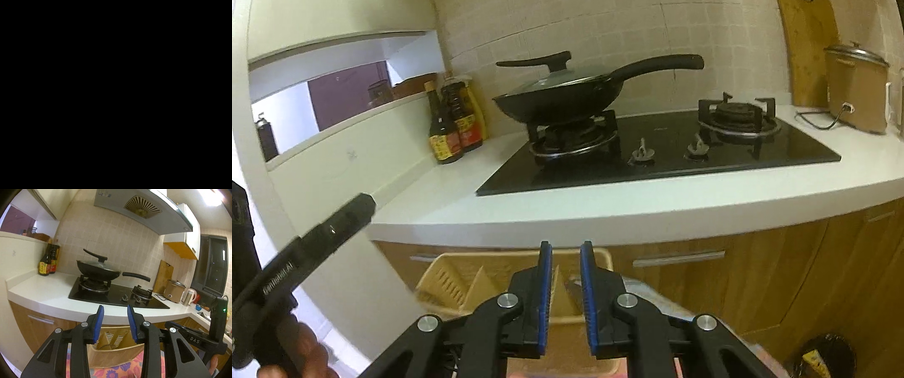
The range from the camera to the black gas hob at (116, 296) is 56.1 centimeters.
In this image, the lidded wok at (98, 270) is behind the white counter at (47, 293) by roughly 14.7 centimeters.
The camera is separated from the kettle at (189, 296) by 84.1 centimeters.
